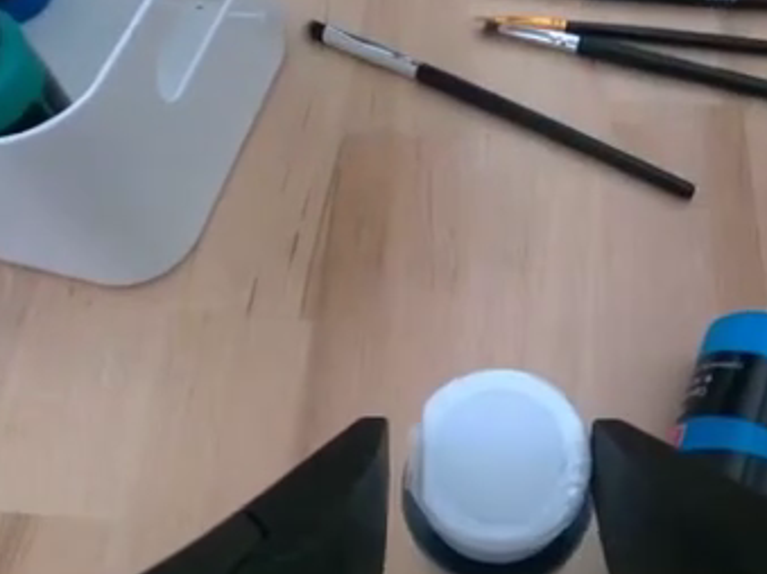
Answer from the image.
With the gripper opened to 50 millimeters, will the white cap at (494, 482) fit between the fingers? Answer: Yes
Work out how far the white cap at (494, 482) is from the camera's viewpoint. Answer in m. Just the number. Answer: 0.10
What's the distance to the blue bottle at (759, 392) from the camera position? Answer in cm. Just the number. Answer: 18
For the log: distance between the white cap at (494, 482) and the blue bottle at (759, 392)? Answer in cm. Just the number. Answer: 10
